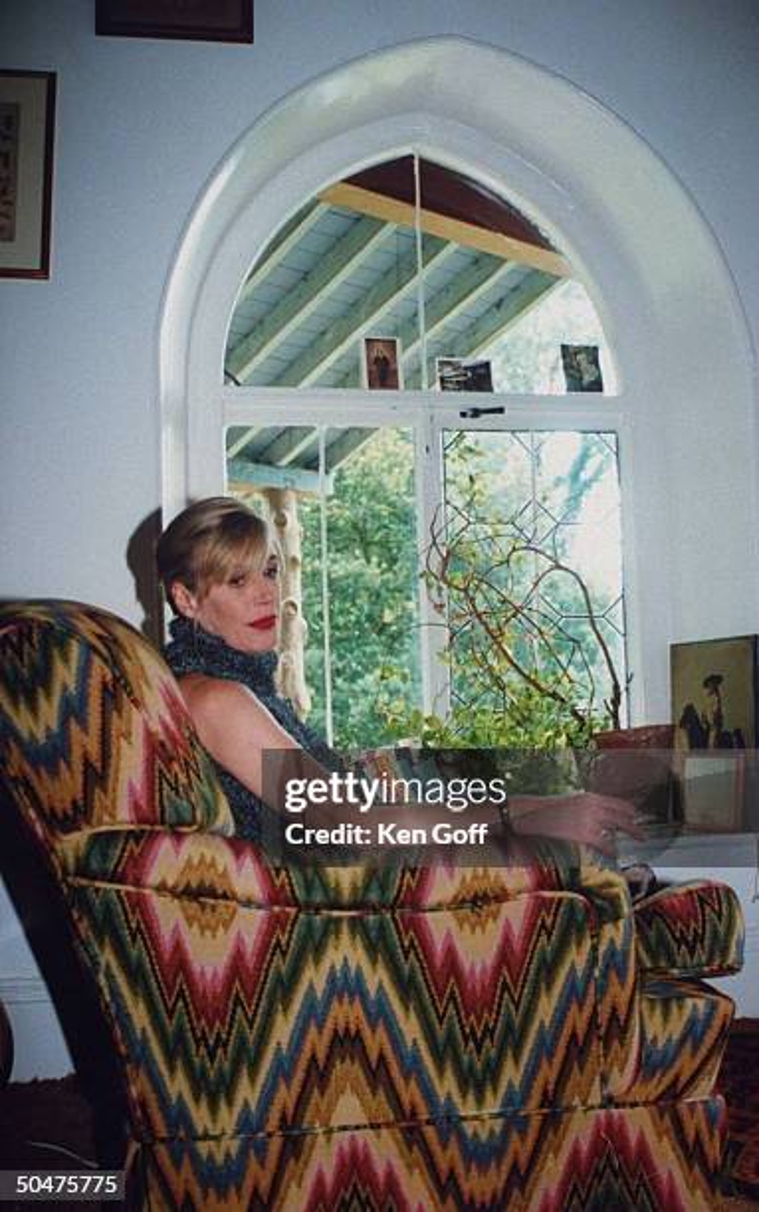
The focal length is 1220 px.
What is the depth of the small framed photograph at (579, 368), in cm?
345.9
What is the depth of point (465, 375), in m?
3.369
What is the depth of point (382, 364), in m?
3.336
